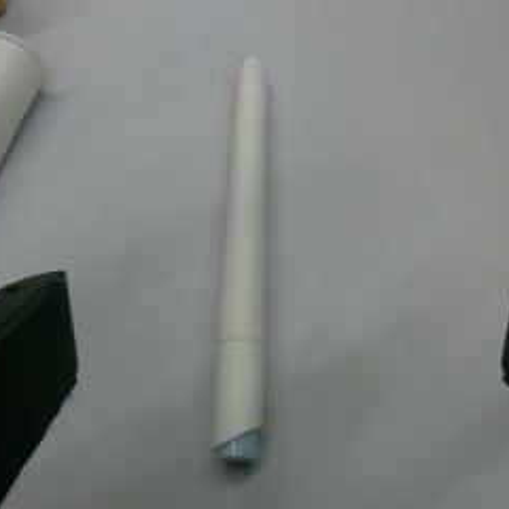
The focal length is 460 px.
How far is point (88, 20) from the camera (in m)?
0.216
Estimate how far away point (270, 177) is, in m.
0.165
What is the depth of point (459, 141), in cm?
17.3
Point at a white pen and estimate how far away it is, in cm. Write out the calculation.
Position in the image: (240, 329)
Endpoints: (223, 258), (264, 260)
Size in pixels = sqrt((264 - 223)^2 + (260 - 258)^2) = 41 px
True size ≈ 1.2 cm
Depth = focal length * true size / size in pixels = 460 * 1.2 / 41 = 13.5 cm
